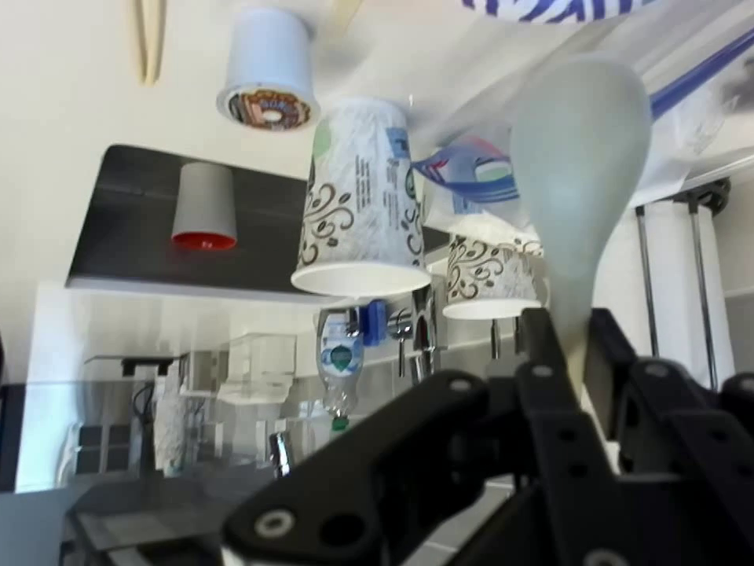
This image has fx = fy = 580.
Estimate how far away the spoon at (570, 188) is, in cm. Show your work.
Physical size ~ 6.1 cm
Edge pixels: (550, 292), (596, 57)
Apparent size = sqrt((596 - 550)**2 + (292 - 57)**2) = 239 px
Distance = focal length * physical size / apparent size = 580 * 6.1 / 239 = 14.8 cm
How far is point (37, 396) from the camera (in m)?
2.17
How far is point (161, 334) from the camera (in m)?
1.50
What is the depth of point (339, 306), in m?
1.12
